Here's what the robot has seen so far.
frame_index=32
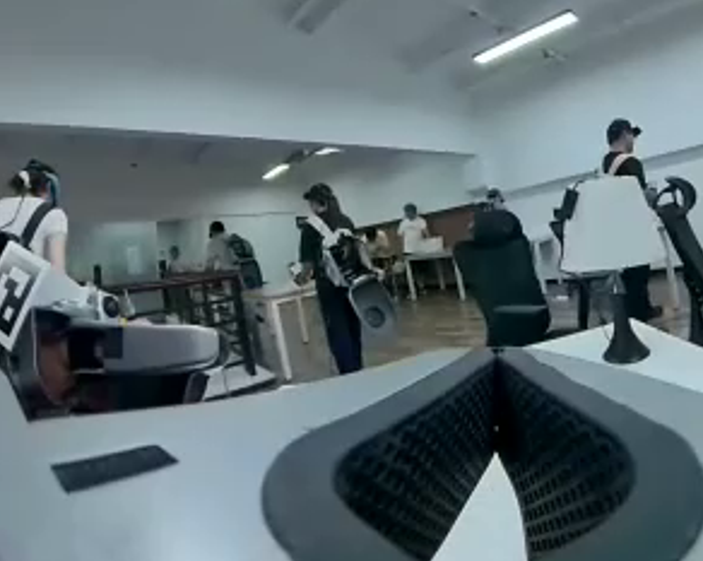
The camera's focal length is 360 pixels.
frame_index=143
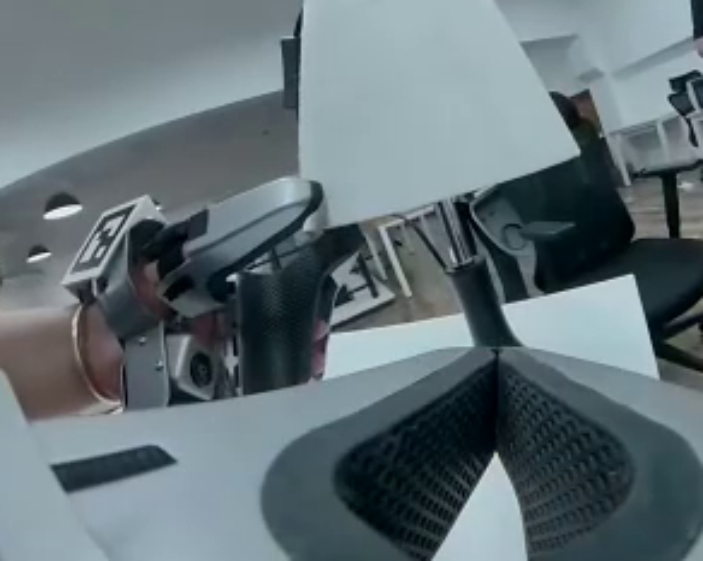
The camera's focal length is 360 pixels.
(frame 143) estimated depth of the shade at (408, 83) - 0.6 ft
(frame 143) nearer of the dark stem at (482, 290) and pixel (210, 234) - Pixel (210, 234)
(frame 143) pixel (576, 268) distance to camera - 3.8 ft
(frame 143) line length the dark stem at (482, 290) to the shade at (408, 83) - 0.6 ft
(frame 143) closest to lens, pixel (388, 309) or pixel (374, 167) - Pixel (374, 167)
